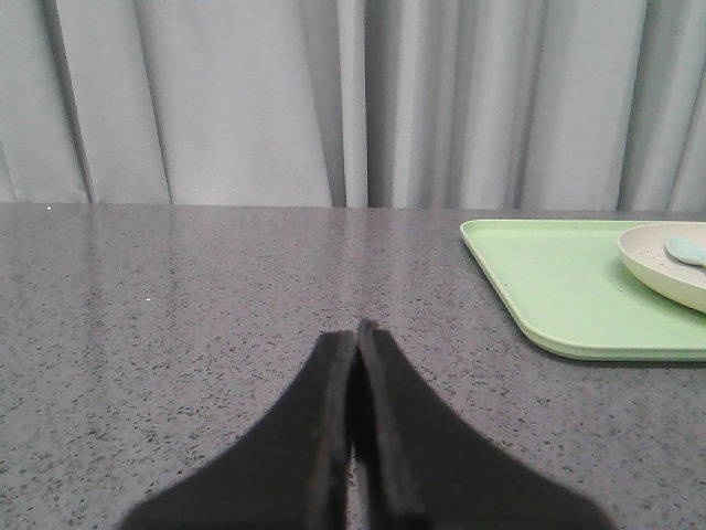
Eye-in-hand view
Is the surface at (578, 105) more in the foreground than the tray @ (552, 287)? nope
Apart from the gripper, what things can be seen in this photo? Table, curtain, green tray, and a round whitish dish with a pale object in it
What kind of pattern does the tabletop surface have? Fine speckles, like granite
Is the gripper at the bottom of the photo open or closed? Closed
